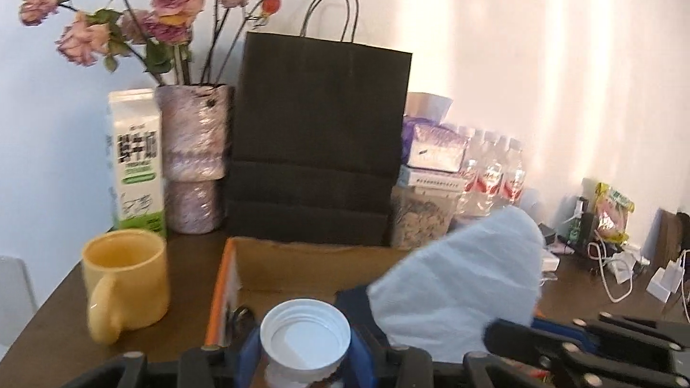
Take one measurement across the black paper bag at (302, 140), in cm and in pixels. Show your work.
Real size ≈ 26.2 cm
Edges: (230, 133), (401, 150)
Size in the image = √((401 - 230)² + (150 - 133)²) = 172 px
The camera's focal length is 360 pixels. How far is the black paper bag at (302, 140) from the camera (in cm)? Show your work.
Distance from the camera = focal length · real size / size in the image = 360 · 26.2 / 172 = 54.8 cm
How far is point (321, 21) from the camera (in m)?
0.536
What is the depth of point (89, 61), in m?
0.347
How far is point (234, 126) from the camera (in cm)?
50.7
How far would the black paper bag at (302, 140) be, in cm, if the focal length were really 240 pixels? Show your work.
Distance from the camera = focal length · real size / size in the image = 240 · 26.2 / 172 = 36.6 cm
